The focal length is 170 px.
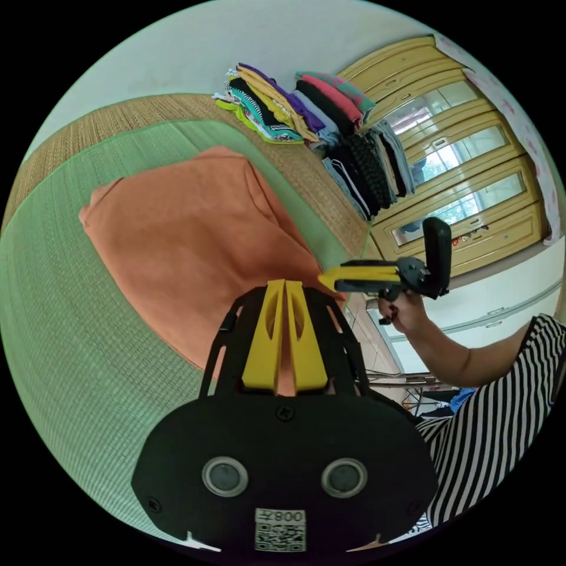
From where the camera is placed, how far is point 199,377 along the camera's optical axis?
299 millimetres

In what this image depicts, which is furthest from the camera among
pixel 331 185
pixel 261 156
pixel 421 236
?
pixel 421 236

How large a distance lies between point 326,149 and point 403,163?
51.8cm

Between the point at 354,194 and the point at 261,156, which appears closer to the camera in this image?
the point at 261,156

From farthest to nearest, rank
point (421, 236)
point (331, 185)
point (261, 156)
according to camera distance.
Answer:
point (421, 236) → point (331, 185) → point (261, 156)

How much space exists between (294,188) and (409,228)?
1446mm

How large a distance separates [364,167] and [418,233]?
105.7 cm

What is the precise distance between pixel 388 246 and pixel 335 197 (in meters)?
1.10

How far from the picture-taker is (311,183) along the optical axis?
2.478ft

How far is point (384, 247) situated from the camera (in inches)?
63.60

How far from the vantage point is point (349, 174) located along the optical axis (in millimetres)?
907

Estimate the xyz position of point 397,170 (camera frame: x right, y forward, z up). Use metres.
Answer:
(0.709, 0.757, 0.750)

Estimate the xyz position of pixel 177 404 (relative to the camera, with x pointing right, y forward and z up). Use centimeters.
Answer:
(-21.2, 23.9, -22.8)

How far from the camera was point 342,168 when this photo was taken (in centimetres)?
89.2

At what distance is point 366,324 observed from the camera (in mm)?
2283

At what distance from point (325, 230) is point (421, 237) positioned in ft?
4.77

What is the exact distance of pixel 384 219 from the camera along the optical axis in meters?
1.43

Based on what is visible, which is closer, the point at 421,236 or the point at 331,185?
the point at 331,185

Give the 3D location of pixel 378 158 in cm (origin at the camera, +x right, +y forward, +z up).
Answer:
(58.5, 76.3, 81.9)

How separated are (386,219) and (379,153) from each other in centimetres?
82.7

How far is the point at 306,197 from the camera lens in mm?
692

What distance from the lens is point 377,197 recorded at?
0.93m
